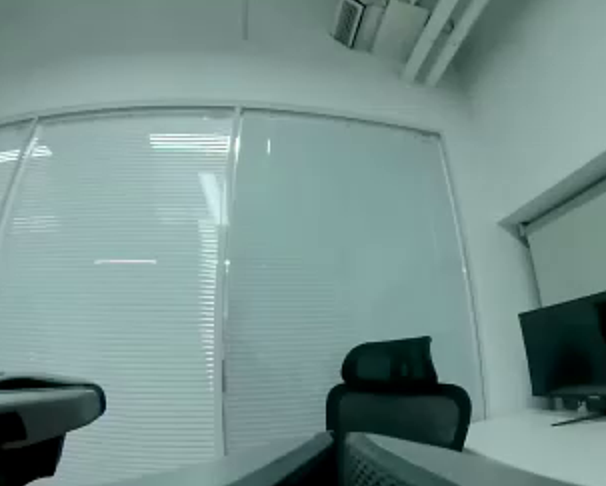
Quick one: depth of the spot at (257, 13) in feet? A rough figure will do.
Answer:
7 ft
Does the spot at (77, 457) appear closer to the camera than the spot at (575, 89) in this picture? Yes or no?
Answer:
yes
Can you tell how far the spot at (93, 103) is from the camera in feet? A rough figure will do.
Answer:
5 ft
